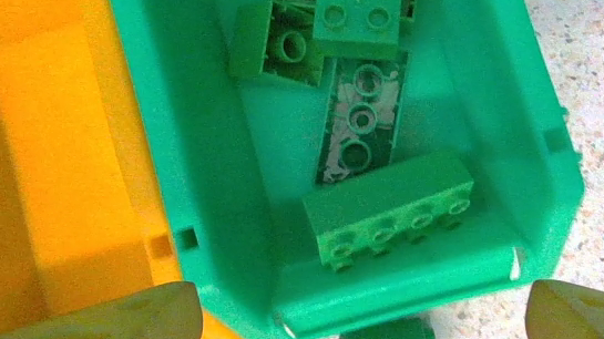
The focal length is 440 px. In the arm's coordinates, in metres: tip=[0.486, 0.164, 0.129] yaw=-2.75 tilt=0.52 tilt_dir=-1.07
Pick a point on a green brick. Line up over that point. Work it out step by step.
Green brick: at (360, 215)
Where the gripper would land: (372, 244)
Error right in the image ≈ -0.004 m
Error up in the image ≈ 0.012 m
Image right, in the arm's axes = (cos(yaw), sin(yaw)) = (cos(-2.75), sin(-2.75)) = (-0.924, -0.382)
Image up, in the arm's axes = (-sin(yaw), cos(yaw)) = (0.382, -0.924)
Move = error right * image right + error up * image up = -0.004 * (-0.924, -0.382) + 0.012 * (0.382, -0.924) = (0.008, -0.010) m
Target = tip + move = (0.486, 0.164) + (0.008, -0.010) = (0.494, 0.154) m
Distance to move = sqrt(0.008^2 + (-0.010)^2) = 0.013 m
Lined up before the move (within 0.02 m)? 0.013 < 0.02, so yes
